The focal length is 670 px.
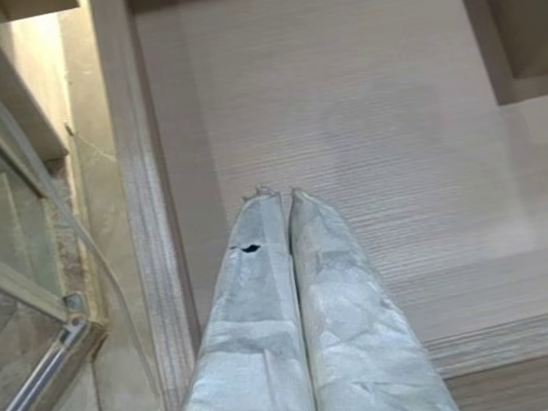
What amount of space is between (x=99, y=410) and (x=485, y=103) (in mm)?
397

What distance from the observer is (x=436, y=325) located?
385mm

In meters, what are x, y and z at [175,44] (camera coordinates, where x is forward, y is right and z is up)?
(0.430, -0.065, 0.104)

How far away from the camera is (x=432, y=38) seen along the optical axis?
443mm

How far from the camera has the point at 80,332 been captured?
0.544 m

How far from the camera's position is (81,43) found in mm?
673

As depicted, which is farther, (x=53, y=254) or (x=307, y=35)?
(x=53, y=254)

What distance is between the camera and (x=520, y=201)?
1.364 feet

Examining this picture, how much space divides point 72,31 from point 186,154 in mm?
339

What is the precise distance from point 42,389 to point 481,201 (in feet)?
1.229

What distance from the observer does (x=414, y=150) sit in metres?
0.422

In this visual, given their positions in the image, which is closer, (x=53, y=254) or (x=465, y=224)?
(x=465, y=224)

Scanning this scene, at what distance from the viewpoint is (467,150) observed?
1.389 ft

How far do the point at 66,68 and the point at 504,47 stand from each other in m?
0.422

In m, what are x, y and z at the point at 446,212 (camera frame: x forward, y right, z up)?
(0.411, 0.104, -0.005)

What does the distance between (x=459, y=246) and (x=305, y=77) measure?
0.467ft

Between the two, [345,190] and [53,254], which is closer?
[345,190]

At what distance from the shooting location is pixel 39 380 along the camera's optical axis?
20.89 inches

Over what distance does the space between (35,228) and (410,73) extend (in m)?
0.320

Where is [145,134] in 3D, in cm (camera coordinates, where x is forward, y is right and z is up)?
(29.5, -5.8, 3.2)

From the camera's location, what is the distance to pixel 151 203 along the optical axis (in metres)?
0.283
